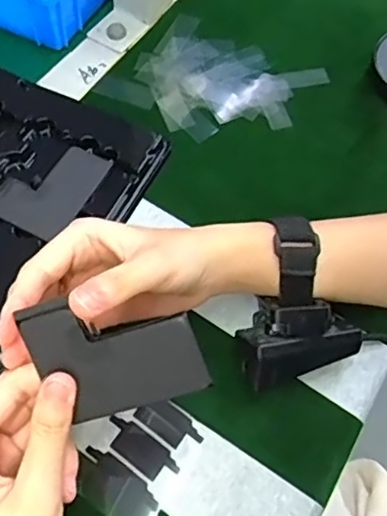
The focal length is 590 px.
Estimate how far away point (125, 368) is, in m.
0.27
